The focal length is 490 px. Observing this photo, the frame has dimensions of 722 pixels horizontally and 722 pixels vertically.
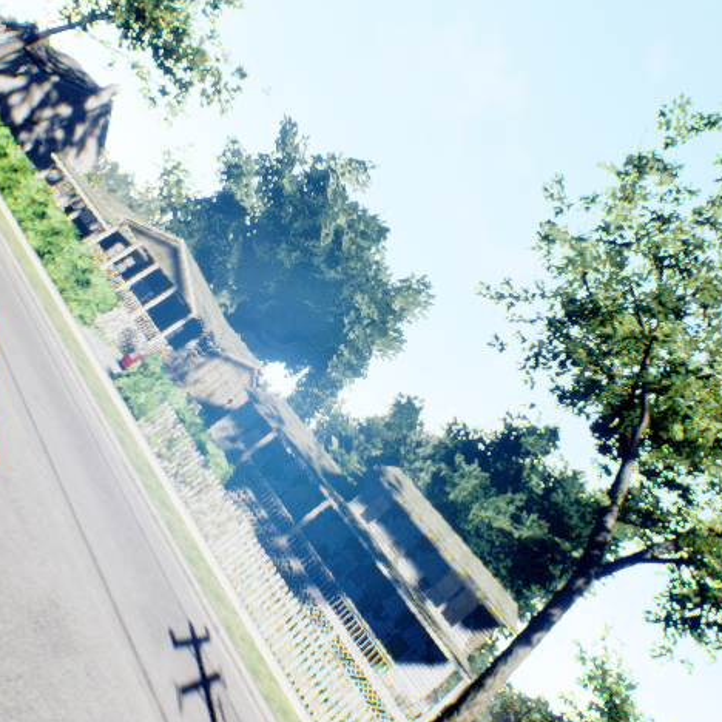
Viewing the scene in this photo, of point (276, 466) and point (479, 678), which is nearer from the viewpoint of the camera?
point (479, 678)

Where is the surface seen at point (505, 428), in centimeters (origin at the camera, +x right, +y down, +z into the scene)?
(1545, 725, 5674)

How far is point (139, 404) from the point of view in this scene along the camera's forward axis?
15988 mm

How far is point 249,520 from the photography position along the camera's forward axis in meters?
28.0

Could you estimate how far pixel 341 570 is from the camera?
30427 mm

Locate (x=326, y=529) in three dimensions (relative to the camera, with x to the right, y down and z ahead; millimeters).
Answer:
(-2348, 10465, 31114)

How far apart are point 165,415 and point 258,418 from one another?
18.7 meters

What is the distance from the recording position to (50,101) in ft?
141

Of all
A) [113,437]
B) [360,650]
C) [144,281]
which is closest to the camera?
[113,437]

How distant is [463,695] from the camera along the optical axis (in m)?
13.9

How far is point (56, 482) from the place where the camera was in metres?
7.36

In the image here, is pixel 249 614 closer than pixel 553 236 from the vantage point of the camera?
Yes

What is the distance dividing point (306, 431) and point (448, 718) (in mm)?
26034

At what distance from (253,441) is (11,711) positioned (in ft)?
99.4

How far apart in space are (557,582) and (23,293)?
43.1 metres

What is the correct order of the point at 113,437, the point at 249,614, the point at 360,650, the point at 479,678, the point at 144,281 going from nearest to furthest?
the point at 113,437
the point at 249,614
the point at 479,678
the point at 360,650
the point at 144,281

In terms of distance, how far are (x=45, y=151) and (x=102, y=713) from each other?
56.1 meters

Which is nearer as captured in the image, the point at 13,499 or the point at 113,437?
the point at 13,499

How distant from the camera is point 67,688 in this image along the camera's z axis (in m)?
4.66

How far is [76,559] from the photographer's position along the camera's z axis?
21.1ft

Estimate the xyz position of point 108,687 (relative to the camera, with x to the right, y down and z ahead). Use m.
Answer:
(-2.81, 3.61, 5.33)

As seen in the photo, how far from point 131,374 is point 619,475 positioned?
55.2 feet

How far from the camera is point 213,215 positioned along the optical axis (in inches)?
2714
